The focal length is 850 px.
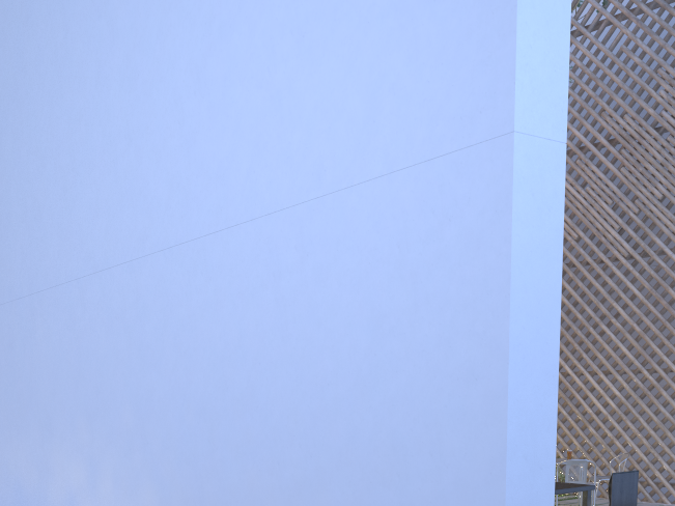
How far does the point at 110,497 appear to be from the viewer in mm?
4124

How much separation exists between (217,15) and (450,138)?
1340 millimetres

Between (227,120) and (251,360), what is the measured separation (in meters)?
0.84

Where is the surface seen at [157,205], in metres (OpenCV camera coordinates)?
(-0.75, -0.18, 3.78)

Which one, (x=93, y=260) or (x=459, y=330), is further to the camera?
(x=93, y=260)

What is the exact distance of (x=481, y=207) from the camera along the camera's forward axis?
7.54 feet

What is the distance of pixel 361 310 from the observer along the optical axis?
2.64 meters

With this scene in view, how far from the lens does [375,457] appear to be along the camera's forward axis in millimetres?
2526

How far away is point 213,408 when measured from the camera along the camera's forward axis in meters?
3.33

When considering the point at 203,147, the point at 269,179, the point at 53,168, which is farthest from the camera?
the point at 53,168

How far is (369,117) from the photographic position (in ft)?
8.83

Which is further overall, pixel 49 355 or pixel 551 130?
pixel 49 355

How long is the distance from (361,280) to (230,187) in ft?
2.76

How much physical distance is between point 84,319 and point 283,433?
187 cm

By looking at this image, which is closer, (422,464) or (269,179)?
(422,464)

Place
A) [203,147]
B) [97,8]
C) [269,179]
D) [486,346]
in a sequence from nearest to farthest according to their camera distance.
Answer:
[486,346]
[269,179]
[203,147]
[97,8]

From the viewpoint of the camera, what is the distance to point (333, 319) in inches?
108

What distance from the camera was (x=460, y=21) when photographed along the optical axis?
243 cm

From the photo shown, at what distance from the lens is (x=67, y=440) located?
4.60m

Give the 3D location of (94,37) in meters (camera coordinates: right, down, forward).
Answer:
(-1.09, -0.90, 4.33)

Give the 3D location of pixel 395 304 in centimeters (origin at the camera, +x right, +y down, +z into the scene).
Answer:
(16, 14, 252)

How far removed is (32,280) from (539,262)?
11.7 ft

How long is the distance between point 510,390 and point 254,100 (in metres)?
1.50
